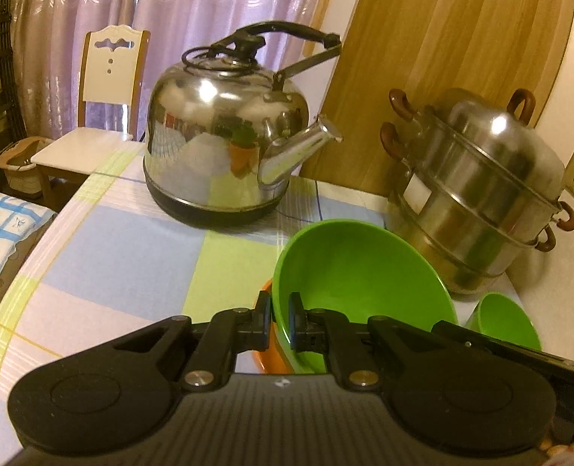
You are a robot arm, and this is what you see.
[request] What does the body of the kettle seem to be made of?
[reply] Shiny metal, likely stainless steel
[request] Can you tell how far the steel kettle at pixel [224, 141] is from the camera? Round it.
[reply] approx. 29 centimeters
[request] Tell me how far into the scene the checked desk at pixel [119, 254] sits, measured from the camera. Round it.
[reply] approx. 29 centimeters
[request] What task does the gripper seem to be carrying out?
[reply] Picking up or placing a bowl
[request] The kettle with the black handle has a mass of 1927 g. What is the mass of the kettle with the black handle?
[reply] 1927 g
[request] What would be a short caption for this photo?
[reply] Gripper at a green bowl on a table
